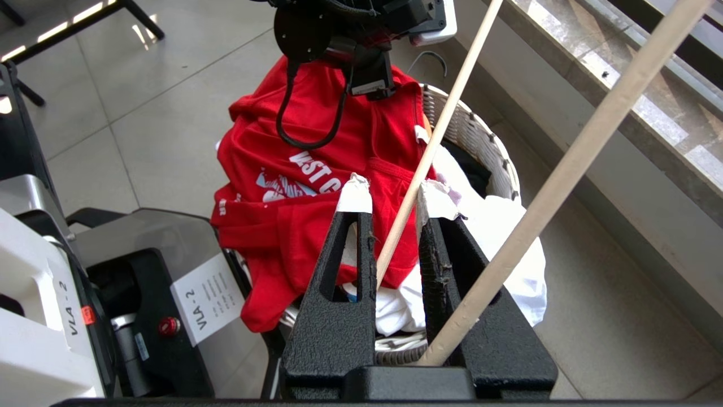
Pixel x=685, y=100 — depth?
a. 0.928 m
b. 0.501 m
b.

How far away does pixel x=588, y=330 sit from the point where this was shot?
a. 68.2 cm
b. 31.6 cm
a.

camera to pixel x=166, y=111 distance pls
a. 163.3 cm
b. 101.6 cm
b.

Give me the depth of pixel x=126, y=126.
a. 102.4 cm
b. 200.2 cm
a.

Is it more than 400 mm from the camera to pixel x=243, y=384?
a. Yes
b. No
a.

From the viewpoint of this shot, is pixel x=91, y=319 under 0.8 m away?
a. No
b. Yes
b.

